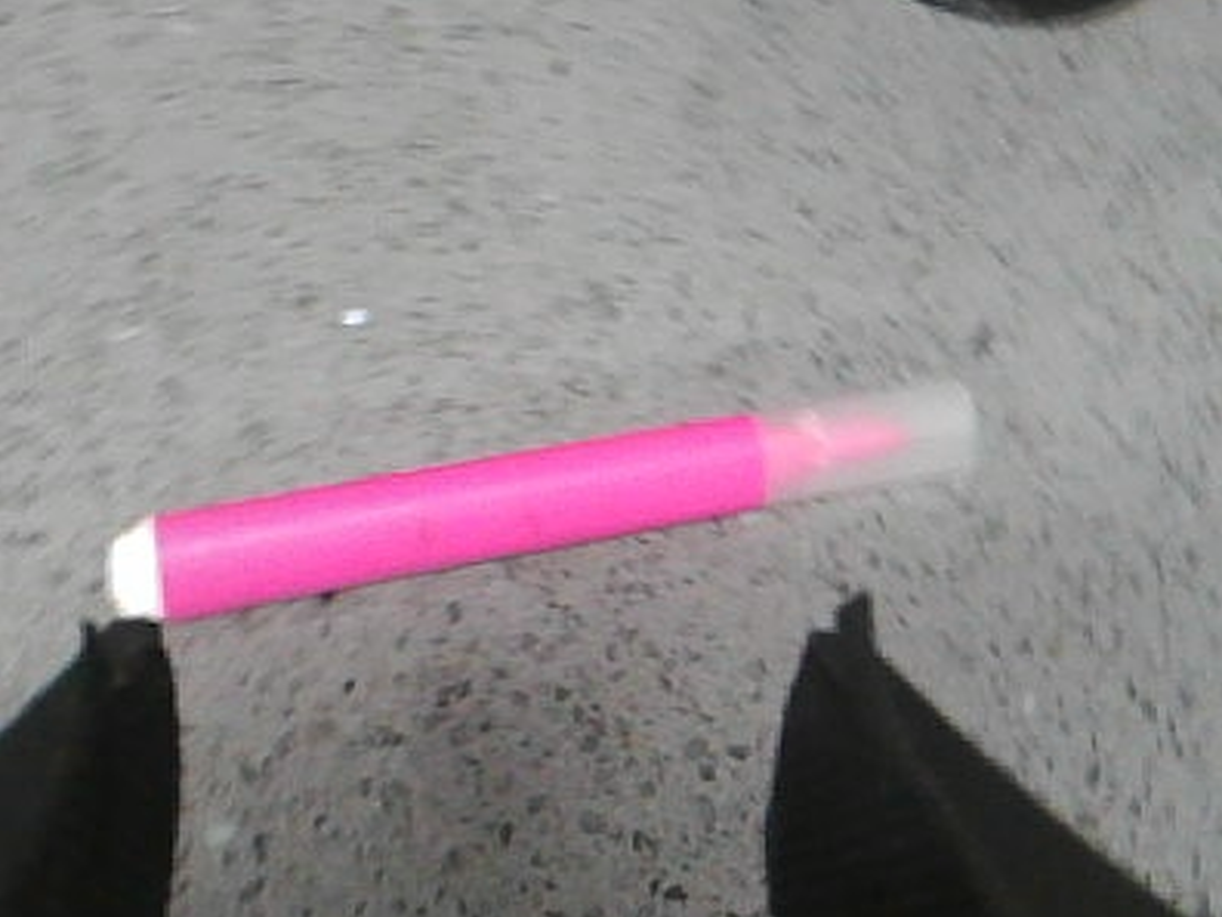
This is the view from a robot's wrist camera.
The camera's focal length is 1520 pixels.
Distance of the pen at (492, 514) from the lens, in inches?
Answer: roughly 8.7 inches
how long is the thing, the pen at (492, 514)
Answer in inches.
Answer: roughly 5.3 inches
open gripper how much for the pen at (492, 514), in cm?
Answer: roughly 1.5 centimeters
